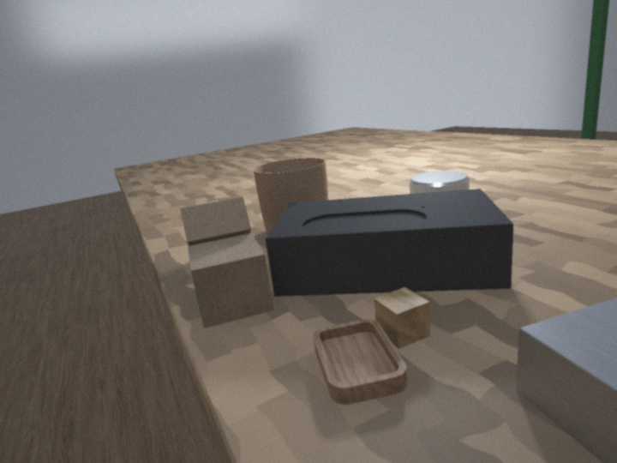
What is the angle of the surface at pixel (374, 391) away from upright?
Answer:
0°
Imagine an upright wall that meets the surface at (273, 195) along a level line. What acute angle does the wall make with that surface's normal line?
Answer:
88°
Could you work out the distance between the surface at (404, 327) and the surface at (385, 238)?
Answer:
3.5 inches
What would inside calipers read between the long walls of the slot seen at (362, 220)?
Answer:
2.1 inches
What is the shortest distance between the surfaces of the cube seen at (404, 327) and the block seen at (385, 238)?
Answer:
1.8 inches
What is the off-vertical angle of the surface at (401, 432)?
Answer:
90°
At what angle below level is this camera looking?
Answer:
19°
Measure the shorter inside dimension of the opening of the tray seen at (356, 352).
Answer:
1.6 inches
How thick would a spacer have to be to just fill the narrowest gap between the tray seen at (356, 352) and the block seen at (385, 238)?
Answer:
2.5 inches
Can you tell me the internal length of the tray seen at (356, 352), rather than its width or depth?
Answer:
2.4 inches
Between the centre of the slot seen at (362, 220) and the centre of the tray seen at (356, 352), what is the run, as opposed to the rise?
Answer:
5.4 inches
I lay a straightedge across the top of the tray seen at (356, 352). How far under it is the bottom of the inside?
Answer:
0.3 inches
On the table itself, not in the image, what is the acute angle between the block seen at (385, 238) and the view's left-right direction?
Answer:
9°
